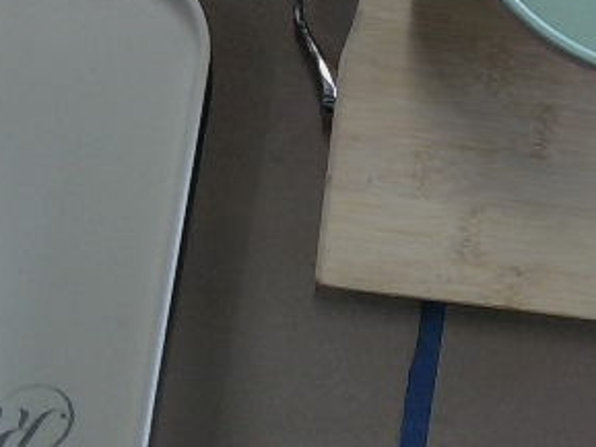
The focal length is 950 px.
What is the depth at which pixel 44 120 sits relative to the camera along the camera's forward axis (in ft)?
1.12

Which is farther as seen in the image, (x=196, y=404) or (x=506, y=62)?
(x=196, y=404)

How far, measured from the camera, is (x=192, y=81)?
334mm

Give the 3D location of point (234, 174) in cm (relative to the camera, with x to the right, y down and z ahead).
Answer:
(-2.2, -1.8, 33.8)

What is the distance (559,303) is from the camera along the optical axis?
1.084 ft

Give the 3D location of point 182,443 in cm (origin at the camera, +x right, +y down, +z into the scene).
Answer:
(-4.0, 7.8, 35.3)

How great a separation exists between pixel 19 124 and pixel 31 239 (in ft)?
0.13

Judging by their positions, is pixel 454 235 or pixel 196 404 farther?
pixel 196 404

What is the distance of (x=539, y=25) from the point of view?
24.6 centimetres

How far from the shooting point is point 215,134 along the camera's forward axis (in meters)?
0.34

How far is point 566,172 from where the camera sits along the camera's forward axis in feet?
1.06

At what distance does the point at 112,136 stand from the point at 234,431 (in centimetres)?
11.3

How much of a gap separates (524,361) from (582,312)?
28 mm

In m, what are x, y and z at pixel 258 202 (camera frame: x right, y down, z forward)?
(-0.014, -0.007, 0.339)

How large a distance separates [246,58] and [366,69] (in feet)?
0.14

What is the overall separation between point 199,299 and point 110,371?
4.0 centimetres

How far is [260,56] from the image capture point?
33.2 centimetres

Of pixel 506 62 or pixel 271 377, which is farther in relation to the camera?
pixel 271 377

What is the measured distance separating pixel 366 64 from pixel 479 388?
0.12m

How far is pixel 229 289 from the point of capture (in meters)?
0.34

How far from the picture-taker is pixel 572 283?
1.079ft
